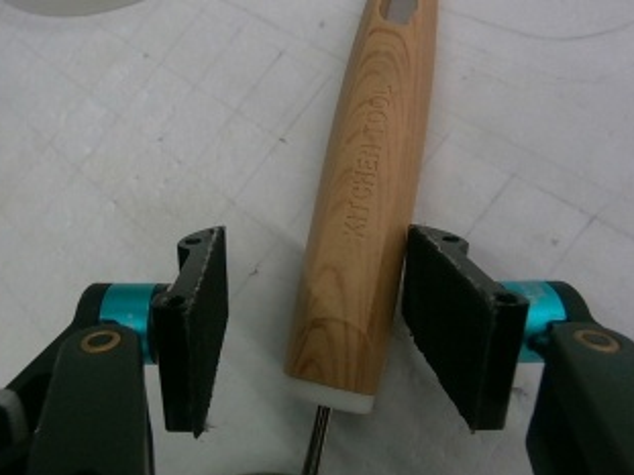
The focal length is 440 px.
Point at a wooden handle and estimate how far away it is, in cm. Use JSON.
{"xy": [365, 198], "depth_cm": 10.2}
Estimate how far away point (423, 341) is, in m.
0.088
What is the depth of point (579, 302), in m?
0.073
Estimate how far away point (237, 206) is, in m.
0.132
